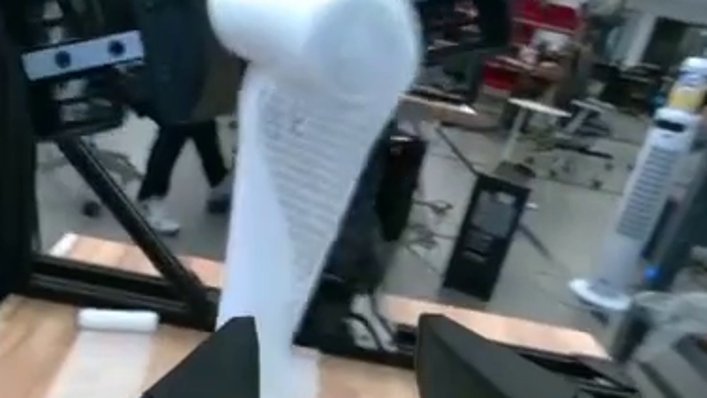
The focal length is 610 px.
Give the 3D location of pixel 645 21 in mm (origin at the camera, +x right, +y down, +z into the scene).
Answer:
(2098, -1276, 4828)

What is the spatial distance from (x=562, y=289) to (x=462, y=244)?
0.651 m

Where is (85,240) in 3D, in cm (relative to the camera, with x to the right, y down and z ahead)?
(-36.5, 5.5, 79.2)

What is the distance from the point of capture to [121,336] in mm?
612

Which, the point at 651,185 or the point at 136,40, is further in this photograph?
the point at 651,185

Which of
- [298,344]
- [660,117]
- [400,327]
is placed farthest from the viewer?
[660,117]

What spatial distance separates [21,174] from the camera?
596mm

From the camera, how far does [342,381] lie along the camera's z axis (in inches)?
25.40

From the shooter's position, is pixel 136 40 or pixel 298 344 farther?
pixel 298 344

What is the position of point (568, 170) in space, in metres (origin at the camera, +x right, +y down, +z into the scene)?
(1.577, -0.200, 4.803)

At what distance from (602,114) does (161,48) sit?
521.4cm

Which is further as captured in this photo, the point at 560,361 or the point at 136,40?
the point at 560,361

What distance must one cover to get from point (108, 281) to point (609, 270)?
8.717ft

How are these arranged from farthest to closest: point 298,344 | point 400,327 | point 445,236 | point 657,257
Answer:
point 445,236, point 657,257, point 400,327, point 298,344

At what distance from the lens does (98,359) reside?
0.570 meters

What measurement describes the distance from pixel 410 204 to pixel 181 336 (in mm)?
2370

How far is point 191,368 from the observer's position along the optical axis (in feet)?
0.251

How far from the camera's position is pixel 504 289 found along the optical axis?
2792mm

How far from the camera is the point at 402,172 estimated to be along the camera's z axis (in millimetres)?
2860

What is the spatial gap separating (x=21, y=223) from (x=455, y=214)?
10.068ft

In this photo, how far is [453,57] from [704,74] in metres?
2.788

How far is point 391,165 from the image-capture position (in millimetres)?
2835

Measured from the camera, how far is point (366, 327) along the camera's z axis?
738mm
